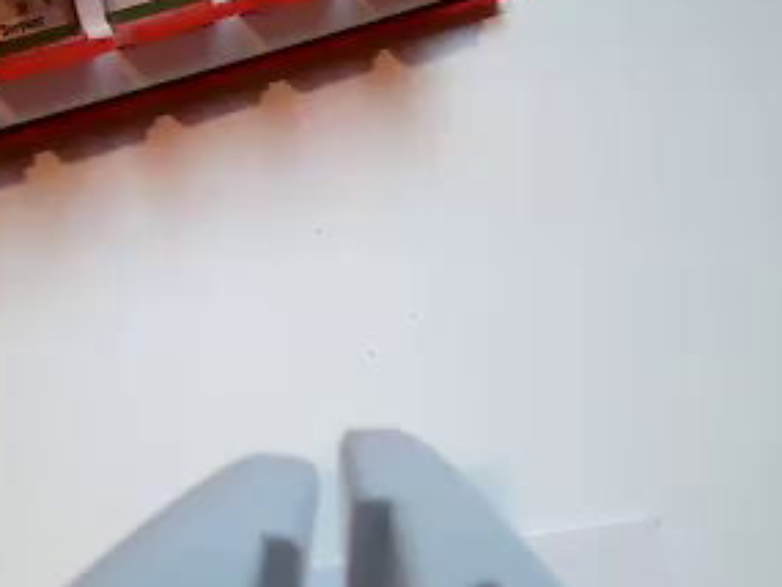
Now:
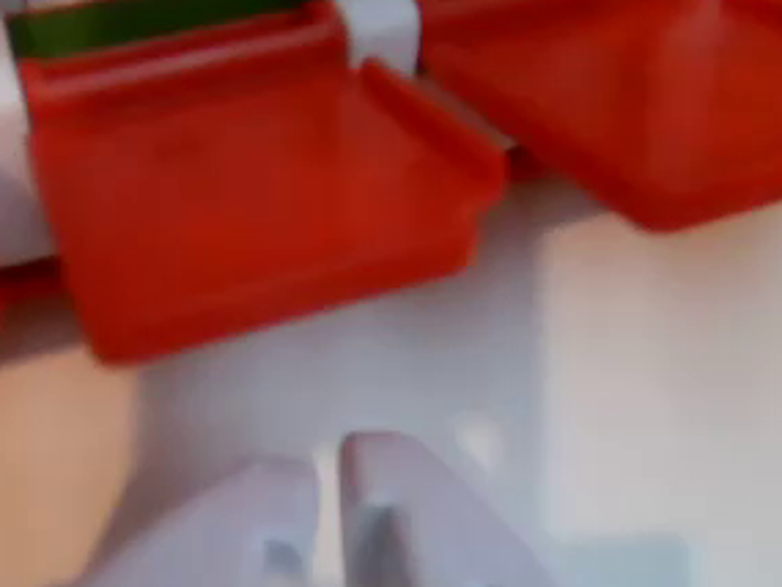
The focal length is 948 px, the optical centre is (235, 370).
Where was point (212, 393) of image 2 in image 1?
[190, 161]
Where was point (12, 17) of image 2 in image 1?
[104, 16]
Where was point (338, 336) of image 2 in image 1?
[238, 137]
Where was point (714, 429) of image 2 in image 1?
[403, 158]
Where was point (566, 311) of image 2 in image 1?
[331, 120]
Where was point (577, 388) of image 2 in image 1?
[341, 147]
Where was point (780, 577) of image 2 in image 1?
[442, 211]
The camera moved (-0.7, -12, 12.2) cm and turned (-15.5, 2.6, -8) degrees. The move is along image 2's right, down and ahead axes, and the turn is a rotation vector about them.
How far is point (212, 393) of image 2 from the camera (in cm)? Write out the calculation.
Match in image 1: (190, 161)
Lens distortion: small
With the camera's turn undone = (190, 161) rotated by (15.5, -2.6, 8) degrees = (192, -141)
Parallax in y = -141 - 393 = -534 px
Pixels from centre = -141 - 370 = -511 px
Depth = (focal length * move down - pixels from centre * move ahead) / parallax = (948 * (-12) - (-511) * 12.2) / (-534) = (-11376 - (-6234.2)) / (-534) = -5141.8 / (-534) = 9.6 cm
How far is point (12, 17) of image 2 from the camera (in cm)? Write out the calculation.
Match in image 1: (104, 16)
Lens distortion: small
With the camera's turn undone = (104, 16) rotated by (15.5, -2.6, 8) degrees = (114, -343)
Parallax in y = -343 - 17 = -360 px
Pixels from centre = -343 - 370 = -713 px
Depth = (focal length * move down - pixels from centre * move ahead) / parallax = (948 * (-12) - (-713) * 12.2) / (-360) = (-11376 - (-8698.6)) / (-360) = -2677.4 / (-360) = 7.4 cm
